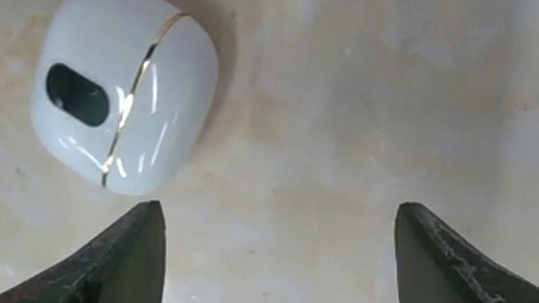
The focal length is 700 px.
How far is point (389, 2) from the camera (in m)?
0.165
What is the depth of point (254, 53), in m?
0.180
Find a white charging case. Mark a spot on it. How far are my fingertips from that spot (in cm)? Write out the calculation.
Where the fingertips would meet: pixel (280, 215), depth ≈ 14.9 cm
White charging case: pixel (125, 83), depth ≈ 16.6 cm
Ahead = object depth − fingertip depth = 16.6 − 14.9 = 1.7 cm
Right of the fingertips ≈ -3.7 cm
Down from the fingertips ≈ -2.9 cm
Distance = √(ahead² + right² + down²) = √(1.7² + (-3.7)² + (-2.9)²) = 5.0 cm
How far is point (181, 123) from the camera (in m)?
0.168
